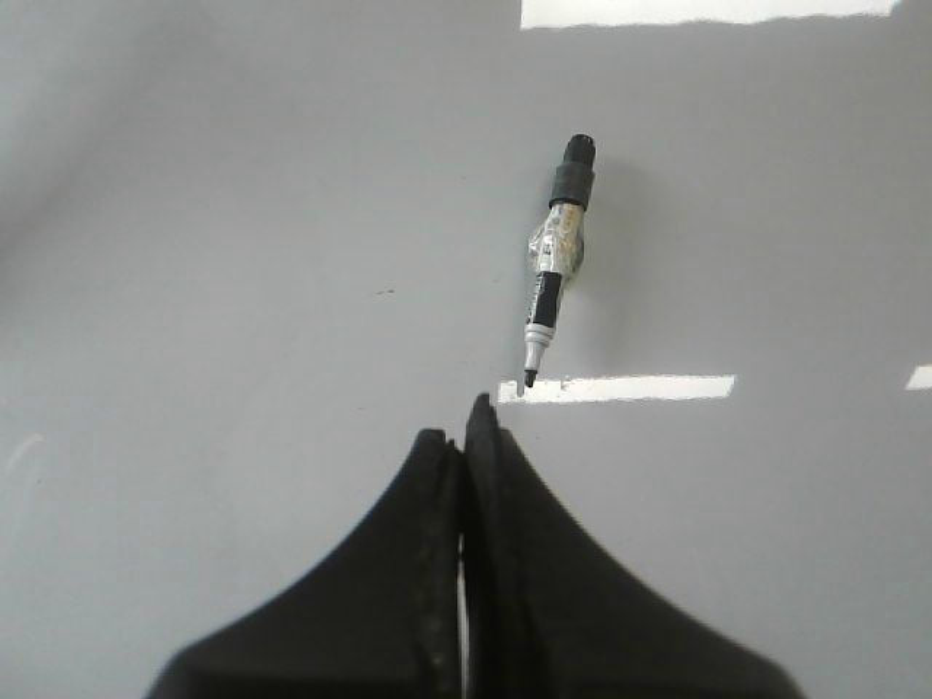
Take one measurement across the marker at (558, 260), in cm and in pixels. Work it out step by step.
True span ≈ 2.7 cm
Edge pixels: (530, 257), (580, 264)
Apparent span = √((580 - 530)² + (264 - 257)²) = 50 px
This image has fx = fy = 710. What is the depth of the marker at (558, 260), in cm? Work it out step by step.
Depth = focal length · true span / apparent span = 710 · 2.7 / 50 = 38.3 cm
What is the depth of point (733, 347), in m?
0.378
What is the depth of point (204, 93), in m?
0.402
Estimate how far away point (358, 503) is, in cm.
35.9
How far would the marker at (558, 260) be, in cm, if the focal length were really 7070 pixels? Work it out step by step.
Depth = focal length · true span / apparent span = 7070 · 2.7 / 50 = 381.8 cm
